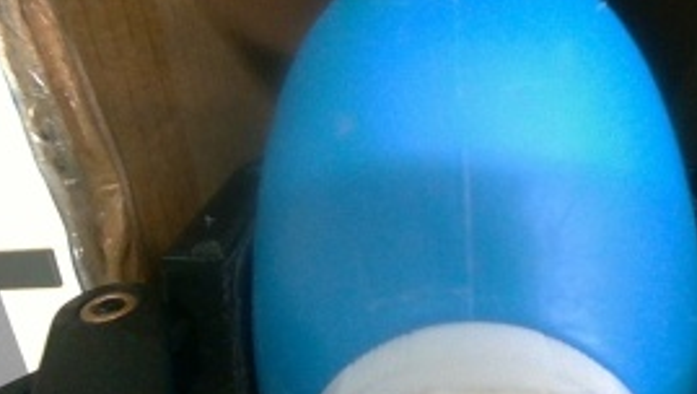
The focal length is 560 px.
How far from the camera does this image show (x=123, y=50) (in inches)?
2.59

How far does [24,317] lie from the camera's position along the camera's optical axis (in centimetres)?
32.2

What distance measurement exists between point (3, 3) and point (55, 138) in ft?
0.043

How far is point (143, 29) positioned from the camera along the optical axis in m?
0.070

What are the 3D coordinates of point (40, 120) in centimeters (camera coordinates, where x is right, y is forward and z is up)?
(-3.0, 5.8, 0.8)

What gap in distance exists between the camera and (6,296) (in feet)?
1.049

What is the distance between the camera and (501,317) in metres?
0.060

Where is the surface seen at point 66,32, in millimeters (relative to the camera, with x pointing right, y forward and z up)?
(-28, 58, 16)

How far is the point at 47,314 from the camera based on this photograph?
0.318 meters

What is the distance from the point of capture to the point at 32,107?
0.057m

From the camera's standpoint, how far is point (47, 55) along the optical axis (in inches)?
2.21

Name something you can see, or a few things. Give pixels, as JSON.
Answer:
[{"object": "blue bottle", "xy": [470, 193]}]
